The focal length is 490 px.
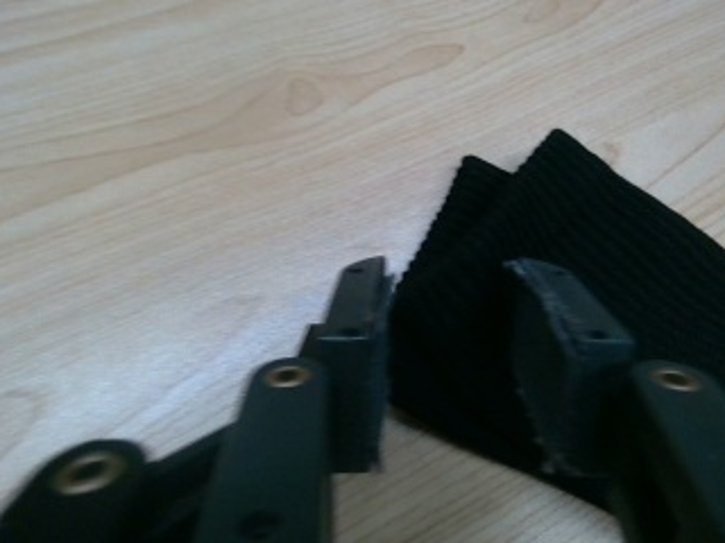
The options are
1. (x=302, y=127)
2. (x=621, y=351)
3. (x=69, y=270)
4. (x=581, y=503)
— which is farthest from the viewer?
(x=302, y=127)

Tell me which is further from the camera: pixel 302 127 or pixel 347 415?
pixel 302 127

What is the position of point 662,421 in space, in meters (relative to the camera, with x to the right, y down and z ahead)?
(0.037, 0.019, 0.057)

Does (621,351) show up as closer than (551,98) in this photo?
Yes

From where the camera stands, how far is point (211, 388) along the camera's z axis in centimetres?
11.5

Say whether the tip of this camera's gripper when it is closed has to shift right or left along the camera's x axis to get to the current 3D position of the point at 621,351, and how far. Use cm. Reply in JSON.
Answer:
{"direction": "right", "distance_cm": 1.8}

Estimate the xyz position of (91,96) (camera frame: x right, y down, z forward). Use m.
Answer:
(-0.081, -0.053, 0.154)

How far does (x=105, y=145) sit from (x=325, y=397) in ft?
0.381

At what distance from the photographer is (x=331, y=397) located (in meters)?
0.071

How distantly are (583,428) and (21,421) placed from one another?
11.5cm

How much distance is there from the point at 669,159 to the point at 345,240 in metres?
0.105

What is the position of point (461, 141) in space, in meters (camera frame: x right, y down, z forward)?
(0.030, -0.040, 0.148)

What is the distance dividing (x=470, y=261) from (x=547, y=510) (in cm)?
5.7

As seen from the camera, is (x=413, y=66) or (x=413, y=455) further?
(x=413, y=66)

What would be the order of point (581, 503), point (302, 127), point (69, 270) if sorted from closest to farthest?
point (581, 503)
point (69, 270)
point (302, 127)

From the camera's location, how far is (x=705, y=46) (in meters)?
0.169

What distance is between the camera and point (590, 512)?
0.333 feet

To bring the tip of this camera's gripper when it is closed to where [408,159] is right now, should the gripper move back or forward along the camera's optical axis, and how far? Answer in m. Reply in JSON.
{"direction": "forward", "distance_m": 0.033}

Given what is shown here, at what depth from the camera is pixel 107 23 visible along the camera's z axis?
0.168 m

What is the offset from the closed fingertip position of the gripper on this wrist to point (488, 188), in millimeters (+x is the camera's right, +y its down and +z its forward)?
(13, -29, 13)

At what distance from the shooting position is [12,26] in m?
0.166

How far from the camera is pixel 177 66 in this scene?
0.160m

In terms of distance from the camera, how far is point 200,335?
0.397 ft

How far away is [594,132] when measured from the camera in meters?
0.150

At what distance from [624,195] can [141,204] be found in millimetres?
127

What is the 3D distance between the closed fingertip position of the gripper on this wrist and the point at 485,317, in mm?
14

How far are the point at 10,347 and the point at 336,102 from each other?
0.107 meters
